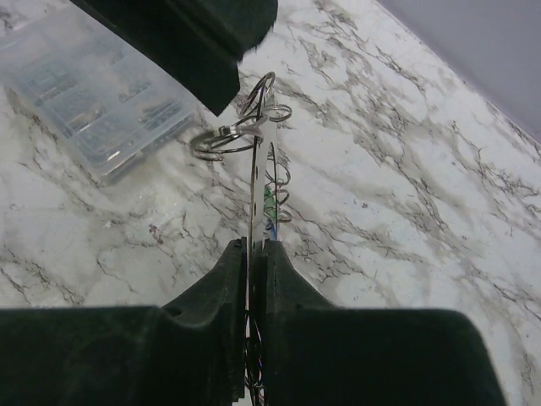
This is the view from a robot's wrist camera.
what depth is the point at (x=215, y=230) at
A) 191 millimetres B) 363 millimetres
B
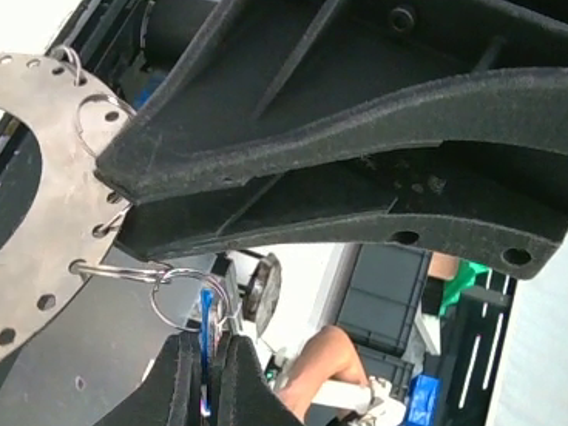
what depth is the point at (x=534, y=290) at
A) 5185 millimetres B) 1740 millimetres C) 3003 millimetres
C
